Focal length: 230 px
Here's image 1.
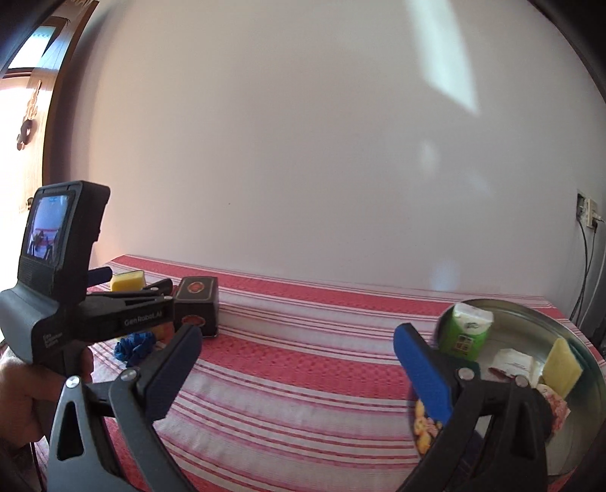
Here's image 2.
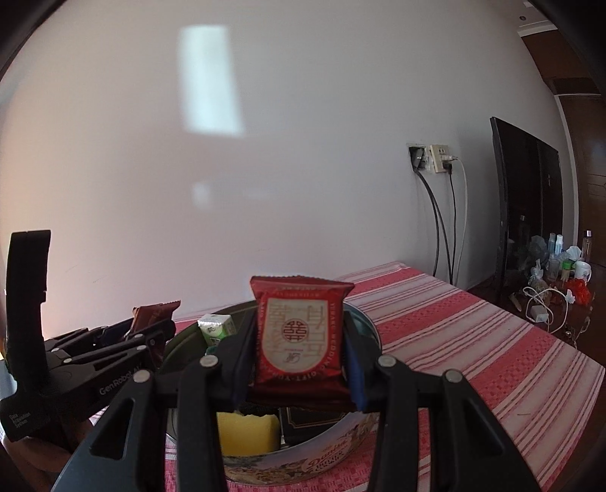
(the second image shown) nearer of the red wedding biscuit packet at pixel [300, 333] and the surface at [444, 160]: the red wedding biscuit packet at pixel [300, 333]
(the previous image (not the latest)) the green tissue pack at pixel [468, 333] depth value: 19 cm
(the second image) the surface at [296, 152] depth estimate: 55 cm
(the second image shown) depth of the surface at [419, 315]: 38 cm
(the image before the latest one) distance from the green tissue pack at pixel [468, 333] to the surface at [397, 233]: 23 cm
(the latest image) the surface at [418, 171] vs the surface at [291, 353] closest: the surface at [291, 353]
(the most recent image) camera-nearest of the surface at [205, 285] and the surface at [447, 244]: the surface at [205, 285]
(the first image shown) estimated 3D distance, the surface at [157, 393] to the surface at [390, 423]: 19 cm
